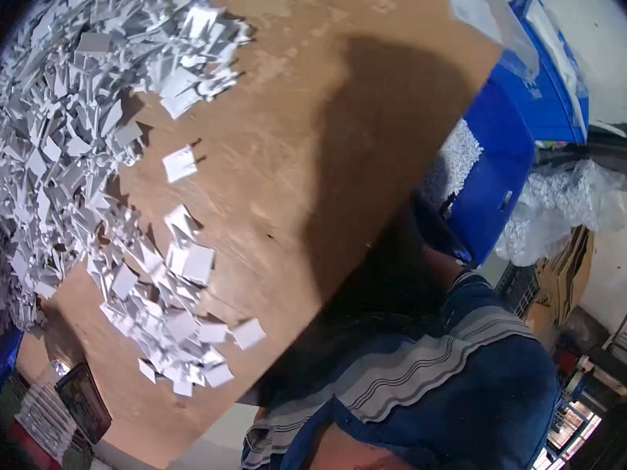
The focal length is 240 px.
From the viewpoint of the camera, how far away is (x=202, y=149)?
17.8cm

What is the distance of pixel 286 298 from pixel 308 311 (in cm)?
2.7

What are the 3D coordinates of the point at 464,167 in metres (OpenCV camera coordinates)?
(0.655, -0.298, 0.871)

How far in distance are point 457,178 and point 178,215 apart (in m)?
1.017

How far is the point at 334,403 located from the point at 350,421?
0.045m

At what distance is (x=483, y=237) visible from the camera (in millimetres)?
714

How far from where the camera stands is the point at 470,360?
195 millimetres

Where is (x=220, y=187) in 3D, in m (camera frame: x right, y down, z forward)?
(-0.078, -0.040, 0.190)

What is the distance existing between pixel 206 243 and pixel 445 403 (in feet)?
0.949

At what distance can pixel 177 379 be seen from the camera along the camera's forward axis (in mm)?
203

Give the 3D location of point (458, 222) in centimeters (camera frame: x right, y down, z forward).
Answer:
(56.1, -5.0, 81.6)

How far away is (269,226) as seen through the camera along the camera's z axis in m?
0.206

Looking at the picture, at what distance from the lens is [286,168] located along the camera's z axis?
19.8 centimetres

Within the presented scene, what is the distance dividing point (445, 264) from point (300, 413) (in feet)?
1.453

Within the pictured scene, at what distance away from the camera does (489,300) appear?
0.295 m

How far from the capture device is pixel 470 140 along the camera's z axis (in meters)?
0.842

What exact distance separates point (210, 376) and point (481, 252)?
85.6 centimetres

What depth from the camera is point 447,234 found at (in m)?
0.798
